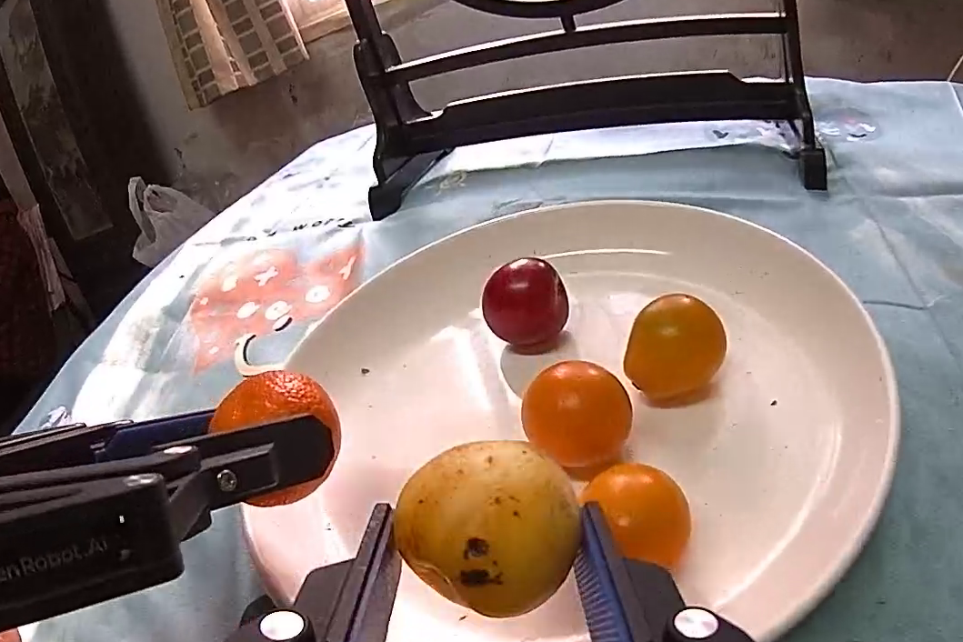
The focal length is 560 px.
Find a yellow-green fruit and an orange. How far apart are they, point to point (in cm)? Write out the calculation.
Yellow-green fruit: pixel (489, 513), depth ≈ 10.0 cm
Orange: pixel (646, 508), depth ≈ 14.7 cm
Difference across the image ≈ 4.4 cm
Depth difference = 14.7 - 10.0 = 4.7 cm
Distance = √(difference across the image² + depth difference²) = √(4.4² + 4.7²) = 6.4 cm
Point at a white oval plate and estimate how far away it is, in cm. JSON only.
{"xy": [782, 464], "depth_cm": 17.8}
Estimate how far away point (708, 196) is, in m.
0.333
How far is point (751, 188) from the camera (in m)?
0.335
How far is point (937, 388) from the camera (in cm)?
17.6
